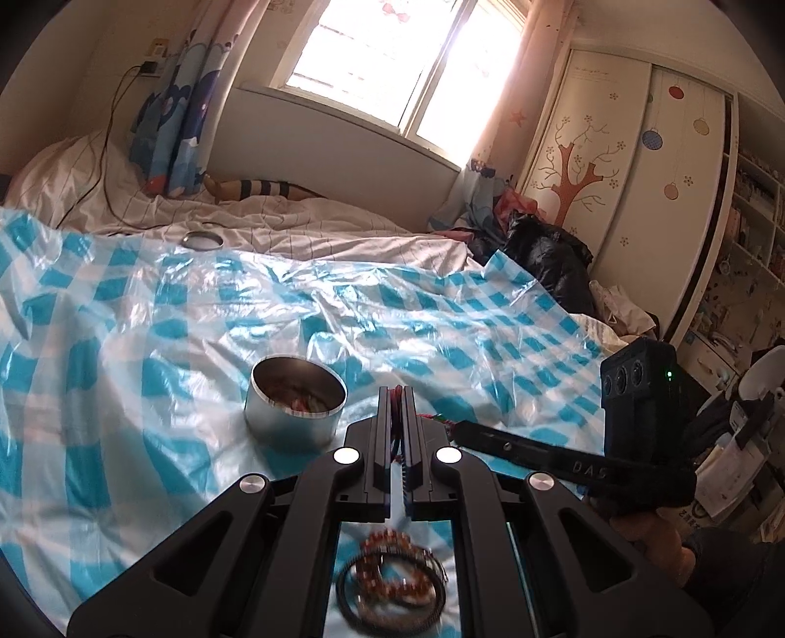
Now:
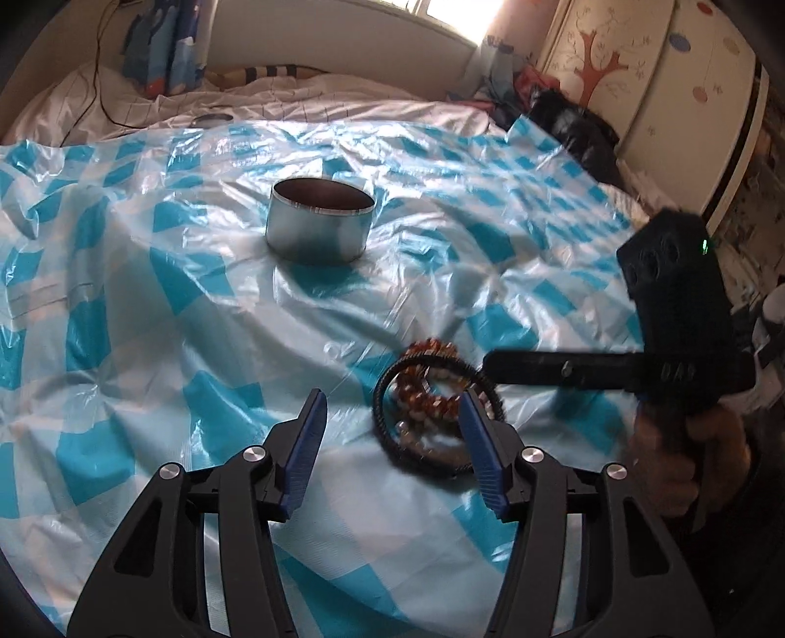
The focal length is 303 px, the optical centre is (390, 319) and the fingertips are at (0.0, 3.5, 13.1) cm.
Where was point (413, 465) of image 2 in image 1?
[368, 630]
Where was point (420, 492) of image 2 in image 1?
out of view
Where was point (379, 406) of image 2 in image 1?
[341, 585]
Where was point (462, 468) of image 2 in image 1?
[408, 633]
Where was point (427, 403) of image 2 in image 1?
[380, 588]
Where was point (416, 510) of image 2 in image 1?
out of view
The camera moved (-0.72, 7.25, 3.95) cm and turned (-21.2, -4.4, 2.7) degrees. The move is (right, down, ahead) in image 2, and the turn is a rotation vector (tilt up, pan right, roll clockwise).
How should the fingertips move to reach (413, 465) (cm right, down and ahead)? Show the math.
Same point in image 1: (368, 630)
Lens distortion: too large to triangulate
Depth ≈ 14.9 cm
Right of the camera ≈ 1.2 cm
Down from the camera ≈ 7.8 cm
From the fingertips = (right, down, depth) − fingertips = (1.2, 7.8, 14.9) − (0.0, 3.5, 13.1) = (1.2, 4.3, 1.8) cm
Between the fingers? no
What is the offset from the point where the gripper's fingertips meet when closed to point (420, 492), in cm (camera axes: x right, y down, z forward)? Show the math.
Same point in image 1: out of view, so can't triangulate
Depth ≈ 13.6 cm
Right of the camera ≈ 1.5 cm
Down from the camera ≈ 8.8 cm
From the fingertips = (right, down, depth) − fingertips = (1.5, 8.8, 13.6) − (0.0, 3.5, 13.1) = (1.5, 5.3, 0.5) cm
Between the fingers? no
